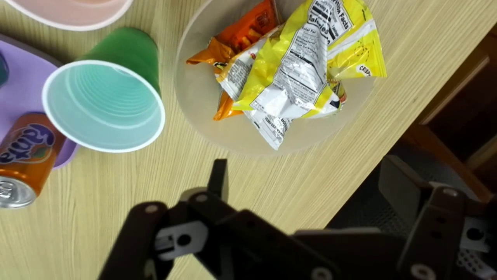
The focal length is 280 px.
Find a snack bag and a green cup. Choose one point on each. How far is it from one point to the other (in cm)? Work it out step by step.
Snack bag: at (287, 91), depth ≈ 27.0 cm
Green cup: at (102, 101), depth ≈ 28.1 cm
Gap across the image ≈ 18.1 cm
Depth gap = 28.1 - 27.0 = 1.1 cm
Total distance = sqrt(gap across the image^2 + depth gap^2) = sqrt(18.1^2 + 1.1^2) = 18.1 cm
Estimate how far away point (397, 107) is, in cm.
42.1
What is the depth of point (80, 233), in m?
0.551
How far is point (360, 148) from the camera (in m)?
0.469
